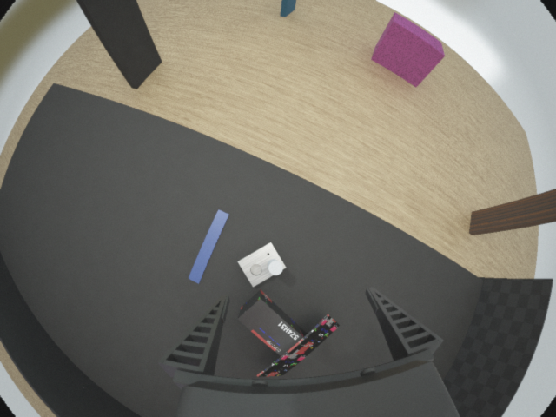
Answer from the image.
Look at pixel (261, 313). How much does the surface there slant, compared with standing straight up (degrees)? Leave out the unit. 90
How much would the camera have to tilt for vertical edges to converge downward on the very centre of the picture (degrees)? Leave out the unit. 12
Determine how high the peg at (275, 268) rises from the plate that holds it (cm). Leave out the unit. 6
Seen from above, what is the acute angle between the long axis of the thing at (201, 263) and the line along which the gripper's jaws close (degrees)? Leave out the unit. 65
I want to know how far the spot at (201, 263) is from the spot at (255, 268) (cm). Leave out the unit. 10
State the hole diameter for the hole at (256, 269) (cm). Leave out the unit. 2
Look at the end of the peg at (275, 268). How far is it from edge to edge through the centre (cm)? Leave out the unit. 2
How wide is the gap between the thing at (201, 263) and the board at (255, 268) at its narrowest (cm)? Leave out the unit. 5
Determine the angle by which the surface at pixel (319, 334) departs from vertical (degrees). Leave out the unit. 44
